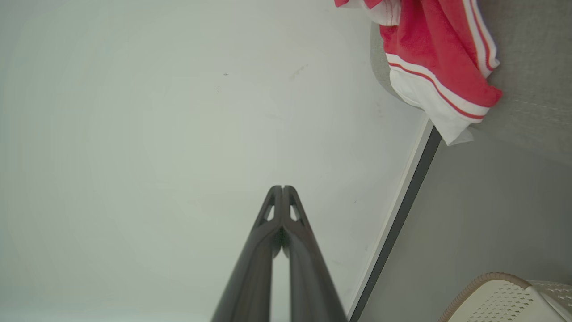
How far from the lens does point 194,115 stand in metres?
0.538

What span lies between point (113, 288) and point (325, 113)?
995mm

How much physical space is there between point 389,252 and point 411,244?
0.098 metres

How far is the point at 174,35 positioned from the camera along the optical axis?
0.456 m

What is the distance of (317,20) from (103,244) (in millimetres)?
913

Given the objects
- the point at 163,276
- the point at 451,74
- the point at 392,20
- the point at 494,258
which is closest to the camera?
the point at 451,74

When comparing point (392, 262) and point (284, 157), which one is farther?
point (392, 262)

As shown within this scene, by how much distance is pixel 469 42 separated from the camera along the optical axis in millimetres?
154

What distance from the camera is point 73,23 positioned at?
426 mm

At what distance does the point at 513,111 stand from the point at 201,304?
103.7 cm

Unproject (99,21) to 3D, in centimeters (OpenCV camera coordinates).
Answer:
(-38.5, -33.1, 43.0)

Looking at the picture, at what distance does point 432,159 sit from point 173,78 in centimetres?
74.0

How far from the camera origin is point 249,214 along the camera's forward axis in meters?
0.684

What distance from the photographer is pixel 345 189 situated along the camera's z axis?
0.657 metres

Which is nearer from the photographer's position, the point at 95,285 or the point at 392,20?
the point at 392,20

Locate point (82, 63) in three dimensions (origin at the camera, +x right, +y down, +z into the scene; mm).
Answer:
(-451, -258, 462)

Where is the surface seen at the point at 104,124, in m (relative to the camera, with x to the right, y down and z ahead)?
(-0.448, -0.135, 0.530)

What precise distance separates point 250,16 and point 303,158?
1.149 feet

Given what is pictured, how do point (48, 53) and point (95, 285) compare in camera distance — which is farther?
point (95, 285)

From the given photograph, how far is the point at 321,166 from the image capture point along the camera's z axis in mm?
617

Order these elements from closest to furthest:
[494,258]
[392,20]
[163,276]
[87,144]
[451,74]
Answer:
[451,74], [392,20], [494,258], [87,144], [163,276]

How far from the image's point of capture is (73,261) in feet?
2.419

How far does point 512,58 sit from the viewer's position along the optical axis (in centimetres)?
13.7
